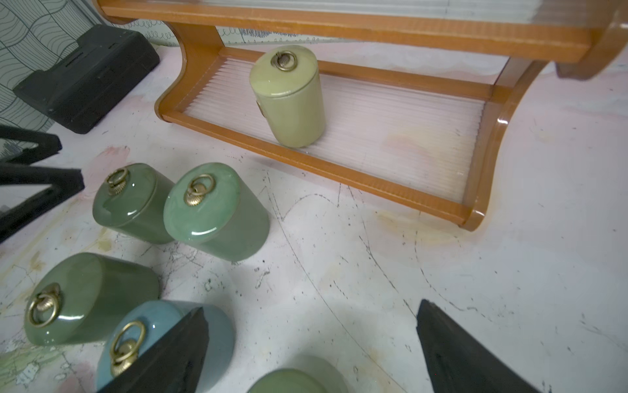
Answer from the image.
The distance between the lens and the blue canister located at x=156, y=314 is 0.171 metres.
Comparing how far the spot at x=80, y=38 and the spot at x=344, y=148 are from the camera, the nearer is the spot at x=344, y=148.
As far as I can tell, the spot at x=319, y=343 is 0.214 metres from the camera.
The depth at the spot at x=431, y=345 is 0.084 metres.
The spot at x=256, y=170 appears at a camera distance of 0.322 metres.
The spot at x=452, y=367 appears at a camera distance of 0.072 metres.
